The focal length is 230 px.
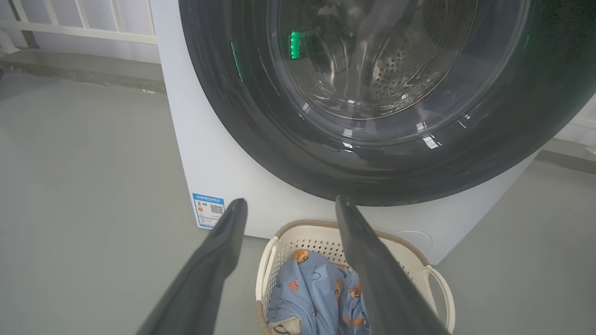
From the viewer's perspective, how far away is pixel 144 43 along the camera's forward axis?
104.1cm

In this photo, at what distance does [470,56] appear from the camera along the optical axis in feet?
0.92

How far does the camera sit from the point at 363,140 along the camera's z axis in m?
0.35

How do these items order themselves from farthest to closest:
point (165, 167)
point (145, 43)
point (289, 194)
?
point (145, 43) > point (165, 167) > point (289, 194)

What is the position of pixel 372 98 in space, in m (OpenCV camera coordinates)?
(0.115, -0.101, 0.347)

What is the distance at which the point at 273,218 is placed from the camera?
19.17 inches

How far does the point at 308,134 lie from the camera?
34.3 centimetres

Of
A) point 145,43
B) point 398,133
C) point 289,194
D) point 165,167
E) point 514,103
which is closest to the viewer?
point 514,103

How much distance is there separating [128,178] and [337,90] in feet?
2.10

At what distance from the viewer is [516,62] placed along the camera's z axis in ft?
0.79

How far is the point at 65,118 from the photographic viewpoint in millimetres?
830

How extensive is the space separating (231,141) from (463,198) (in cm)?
41.1

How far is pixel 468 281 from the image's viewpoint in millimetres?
527

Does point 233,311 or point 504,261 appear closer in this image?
point 233,311

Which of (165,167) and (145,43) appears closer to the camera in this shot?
(165,167)

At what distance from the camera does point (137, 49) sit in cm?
105.9

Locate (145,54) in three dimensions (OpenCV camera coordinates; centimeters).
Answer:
(-72.5, -53.3, 107.4)

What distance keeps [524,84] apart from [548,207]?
0.89 meters

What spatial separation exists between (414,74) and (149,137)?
84.7 centimetres

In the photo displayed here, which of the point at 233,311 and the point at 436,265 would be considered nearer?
the point at 233,311

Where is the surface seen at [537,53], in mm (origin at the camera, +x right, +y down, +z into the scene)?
(259, -121, 229)

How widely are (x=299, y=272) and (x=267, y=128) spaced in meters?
0.26

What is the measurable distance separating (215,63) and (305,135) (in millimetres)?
152
